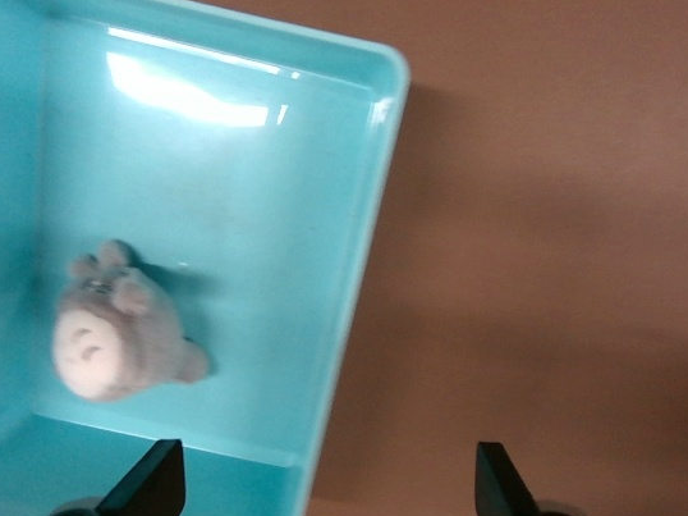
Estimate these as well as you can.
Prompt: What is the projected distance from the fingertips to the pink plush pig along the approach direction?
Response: I'd say 13.2 cm.

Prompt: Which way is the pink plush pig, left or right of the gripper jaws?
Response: Left, as far as I can tell.

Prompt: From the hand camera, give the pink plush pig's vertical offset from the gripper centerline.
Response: A correction of 1.9 cm up.

